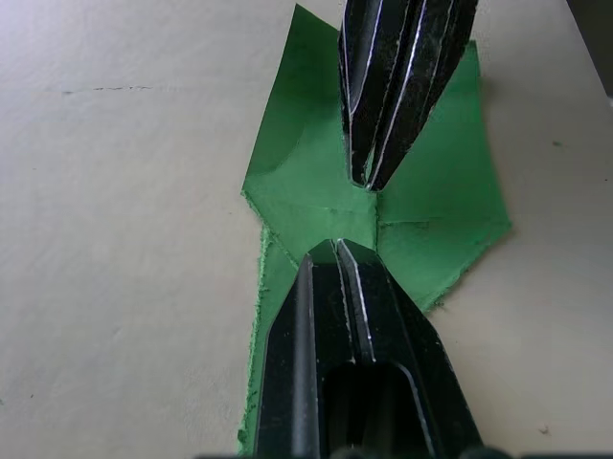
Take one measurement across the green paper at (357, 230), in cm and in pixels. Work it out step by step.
Real span: about 6.9 cm
Edges: (263, 229), (503, 233)
Span in the image = sqrt((503 - 263)^2 + (233 - 229)^2) = 240 px
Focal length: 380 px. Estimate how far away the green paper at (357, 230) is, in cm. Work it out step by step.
Distance from the camera = focal length * real span / span in the image = 380 * 6.9 / 240 = 10.9 cm
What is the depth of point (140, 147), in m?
0.126
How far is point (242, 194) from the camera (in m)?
0.115
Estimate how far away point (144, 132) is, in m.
0.130
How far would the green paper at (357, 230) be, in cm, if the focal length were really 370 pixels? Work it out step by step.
Distance from the camera = focal length * real span / span in the image = 370 * 6.9 / 240 = 10.6 cm
